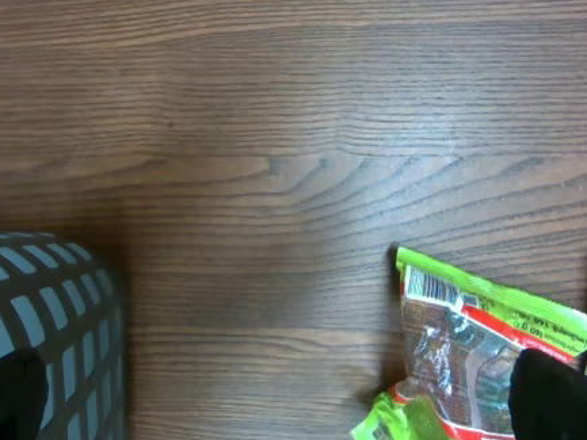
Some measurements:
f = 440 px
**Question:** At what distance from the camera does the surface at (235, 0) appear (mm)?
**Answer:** around 302 mm

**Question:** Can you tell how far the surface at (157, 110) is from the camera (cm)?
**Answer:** around 30.8 cm

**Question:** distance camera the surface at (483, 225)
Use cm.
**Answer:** around 31.2 cm

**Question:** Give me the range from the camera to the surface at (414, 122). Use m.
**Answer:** around 0.307 m

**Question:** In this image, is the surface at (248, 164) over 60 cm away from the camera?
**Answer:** no

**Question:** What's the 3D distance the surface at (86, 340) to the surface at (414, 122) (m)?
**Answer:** around 0.245 m

